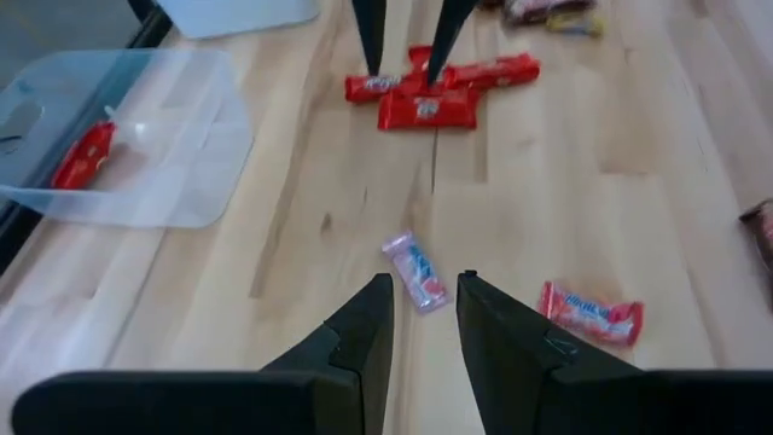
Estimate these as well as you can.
If you measured the pink candy at (414, 272) with a tape, what would you get along its longest side? No need to be exact.

6 cm

Does a 1.3 cm opening suffice to grasp the pink candy at (414, 272) across its width? Write 1 for yes and 0 for no.

0

Which sits in front relative to the camera, the pink-red candy at (592, 317) or the red bar?

The pink-red candy

